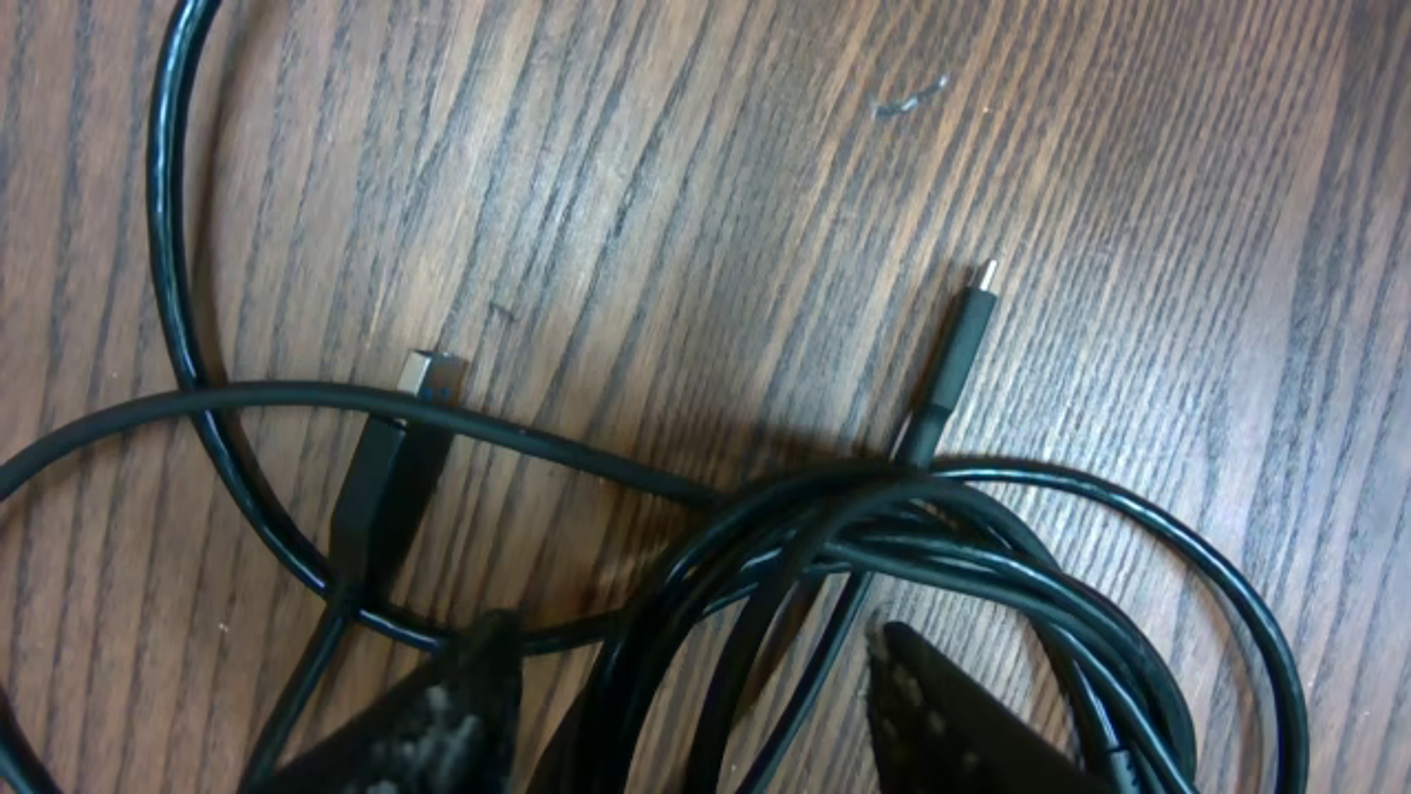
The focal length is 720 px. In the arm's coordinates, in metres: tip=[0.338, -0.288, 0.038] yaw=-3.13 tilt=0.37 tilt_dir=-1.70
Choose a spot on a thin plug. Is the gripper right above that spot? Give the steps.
Thin plug: at (966, 327)
Where the gripper would land: (695, 598)
Gap right in the image ≈ 0.053 m
Gap up in the image ≈ 0.043 m
Image right, in the arm's axes = (cos(yaw), sin(yaw)) = (cos(-3.13), sin(-3.13)) = (-1.000, -0.012)
Image up, in the arm's axes = (-sin(yaw), cos(yaw)) = (0.012, -1.000)
Move = gap right · image right + gap up · image up = 0.053 · (-1.000, -0.012) + 0.043 · (0.012, -1.000) = (-0.052, -0.044) m
Target = tip + move = (0.338, -0.288) + (-0.052, -0.044) = (0.286, -0.332) m
Length of the move = √((-0.052)² + (-0.044)²) = 0.068 m
Lined up (within 0.02 m)? 0.068 ≥ 0.02, so no
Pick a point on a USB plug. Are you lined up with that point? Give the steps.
USB plug: at (415, 380)
Where the gripper would land: (695, 598)
Gap right in the image ≈ -0.051 m
Gap up in the image ≈ 0.034 m
Image right, in the arm's axes = (cos(yaw), sin(yaw)) = (cos(-3.13), sin(-3.13)) = (-1.000, -0.012)
Image up, in the arm's axes = (-sin(yaw), cos(yaw)) = (0.012, -1.000)
Move = gap right · image right + gap up · image up = -0.051 · (-1.000, -0.012) + 0.034 · (0.012, -1.000) = (0.051, -0.033) m
Target = tip + move = (0.338, -0.288) + (0.051, -0.033) = (0.389, -0.321) m
Length of the move = √(0.051² + (-0.033)²) = 0.061 m
Lined up (within 0.02 m)? 0.061 ≥ 0.02, so no
